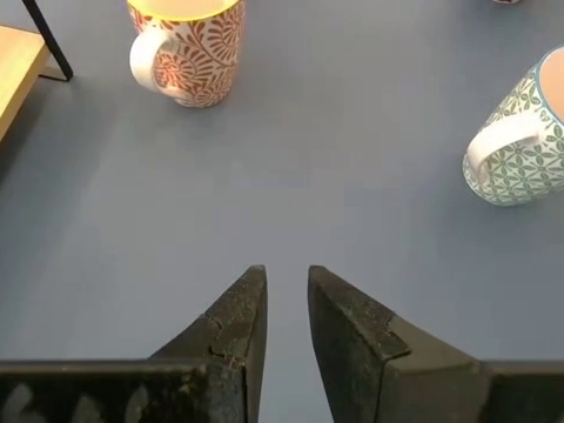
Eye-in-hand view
Pointing the TCP at the mugs near [201, 56] means moving it in the image up.
The horizontal offset in the image from the tool tip to the mugs near [201, 56] is five centimetres to the left.
Ignoring sideways offset, the mugs near [201, 56] are ahead of the fingertips along the approach axis by twenty centimetres.
